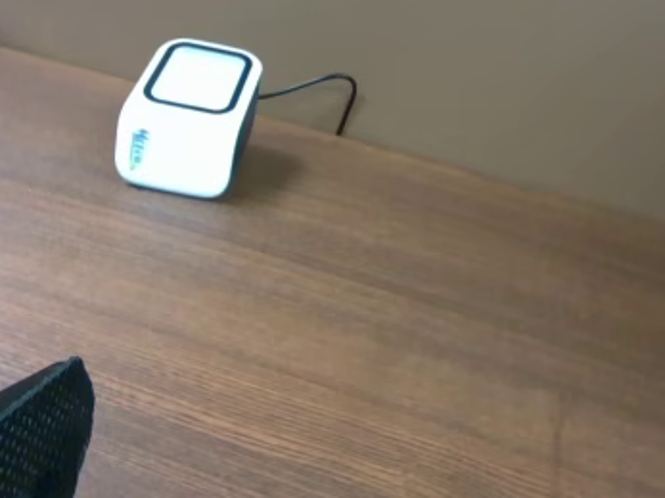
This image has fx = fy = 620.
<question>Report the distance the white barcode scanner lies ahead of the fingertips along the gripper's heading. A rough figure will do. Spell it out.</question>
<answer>Thirty-eight centimetres.</answer>
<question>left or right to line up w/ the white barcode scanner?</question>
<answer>Left.</answer>
